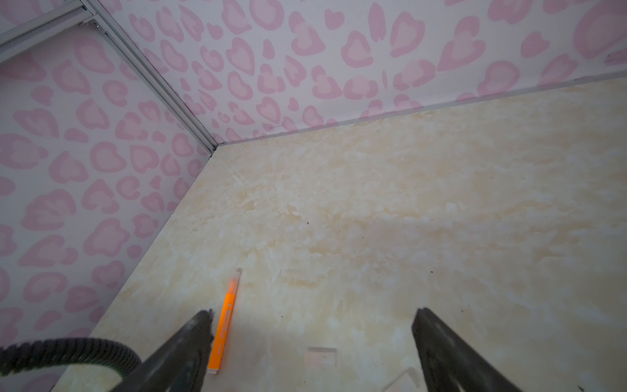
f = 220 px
**Checking: how far is the surface at (292, 16) from my camera right now in inches?**
16.4 inches

**I need to know: is the surface at (211, 159) nearer the camera than the surface at (303, 51) is? Answer yes or no.**
No

**The surface at (248, 291) and the surface at (173, 30): which is further from the camera?**
The surface at (173, 30)

**Give the depth of the surface at (387, 371) relative to the camera. (Unit: inches)**
9.2 inches

**Please report the distance between the lens and the surface at (58, 378). (Unit: inches)**
18.4 inches

**how far is the surface at (173, 30) from the surface at (248, 291) in real life
(Unit: inches)**
22.4 inches

**how far apart the surface at (303, 51) and the surface at (387, 371)
(Unit: inches)**
20.5 inches

